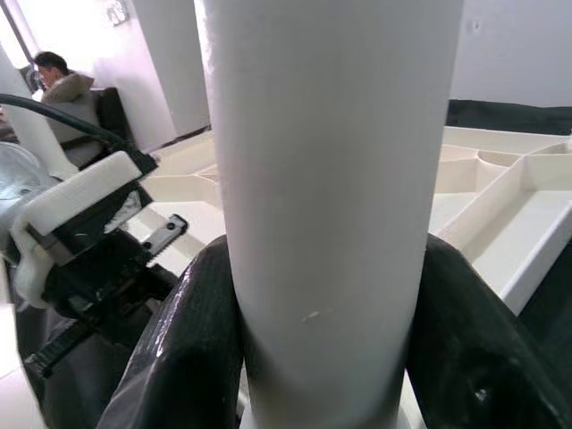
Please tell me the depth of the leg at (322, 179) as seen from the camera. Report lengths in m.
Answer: 0.053 m.
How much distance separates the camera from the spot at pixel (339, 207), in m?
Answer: 0.054 m.
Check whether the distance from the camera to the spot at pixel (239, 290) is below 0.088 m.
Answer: Yep.
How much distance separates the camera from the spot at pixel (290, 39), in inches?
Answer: 1.9 in.
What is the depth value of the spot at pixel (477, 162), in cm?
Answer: 32.4 cm.
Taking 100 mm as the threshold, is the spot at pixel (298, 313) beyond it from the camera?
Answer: Nope.
